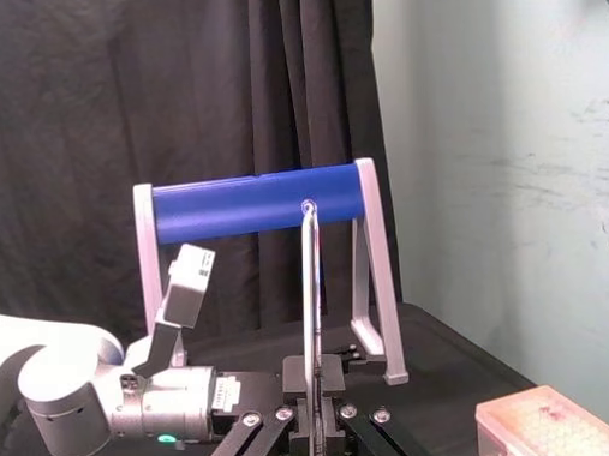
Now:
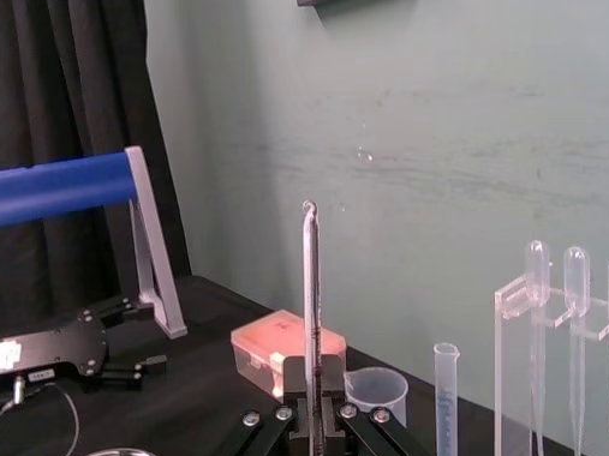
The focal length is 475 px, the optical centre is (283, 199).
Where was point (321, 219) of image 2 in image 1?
[577, 256]
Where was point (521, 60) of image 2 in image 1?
out of view
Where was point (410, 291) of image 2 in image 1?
out of view
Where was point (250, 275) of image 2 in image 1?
[465, 305]
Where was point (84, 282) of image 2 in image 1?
[290, 288]
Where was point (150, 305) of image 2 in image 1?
[382, 358]
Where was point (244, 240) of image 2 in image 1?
[462, 265]
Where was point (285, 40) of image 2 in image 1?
[547, 31]
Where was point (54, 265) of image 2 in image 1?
[264, 268]
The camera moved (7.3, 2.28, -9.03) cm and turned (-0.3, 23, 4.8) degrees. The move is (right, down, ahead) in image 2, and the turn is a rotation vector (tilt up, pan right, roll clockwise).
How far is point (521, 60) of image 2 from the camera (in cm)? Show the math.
In image 1: out of view, so can't triangulate
Estimated depth ≈ 62.4 cm
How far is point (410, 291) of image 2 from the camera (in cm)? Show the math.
In image 1: out of view, so can't triangulate
Estimated depth ≈ 87.2 cm
